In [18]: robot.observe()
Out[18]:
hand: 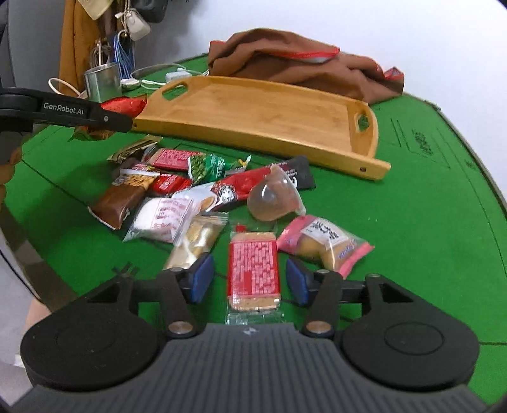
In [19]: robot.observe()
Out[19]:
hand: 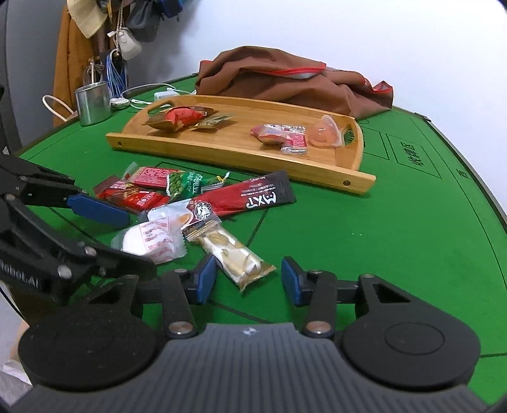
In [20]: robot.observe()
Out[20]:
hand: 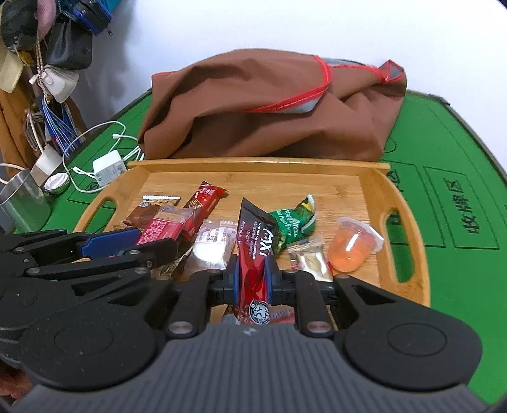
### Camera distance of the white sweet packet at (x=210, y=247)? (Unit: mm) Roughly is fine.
212 mm

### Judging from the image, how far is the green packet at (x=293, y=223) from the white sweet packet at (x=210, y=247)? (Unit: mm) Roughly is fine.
78 mm

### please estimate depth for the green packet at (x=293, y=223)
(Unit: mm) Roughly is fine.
213 mm

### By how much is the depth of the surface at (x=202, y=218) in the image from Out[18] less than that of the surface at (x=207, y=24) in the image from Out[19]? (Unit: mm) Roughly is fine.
642 mm

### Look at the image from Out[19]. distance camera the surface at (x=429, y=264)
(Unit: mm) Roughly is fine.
178 mm

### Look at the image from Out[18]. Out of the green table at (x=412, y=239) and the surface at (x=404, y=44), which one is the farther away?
the surface at (x=404, y=44)

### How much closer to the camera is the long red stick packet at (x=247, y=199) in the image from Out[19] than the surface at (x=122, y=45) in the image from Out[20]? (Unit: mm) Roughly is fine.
437 mm

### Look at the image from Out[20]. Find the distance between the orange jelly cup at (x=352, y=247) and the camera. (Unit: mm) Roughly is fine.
185 mm

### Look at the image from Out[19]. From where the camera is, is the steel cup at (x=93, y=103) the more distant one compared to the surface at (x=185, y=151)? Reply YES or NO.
YES

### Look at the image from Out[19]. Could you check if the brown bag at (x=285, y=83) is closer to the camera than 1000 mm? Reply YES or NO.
YES

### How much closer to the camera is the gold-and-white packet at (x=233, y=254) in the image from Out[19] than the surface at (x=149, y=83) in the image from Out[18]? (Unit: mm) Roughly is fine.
385 mm

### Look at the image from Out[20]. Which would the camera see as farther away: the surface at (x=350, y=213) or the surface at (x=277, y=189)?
the surface at (x=277, y=189)

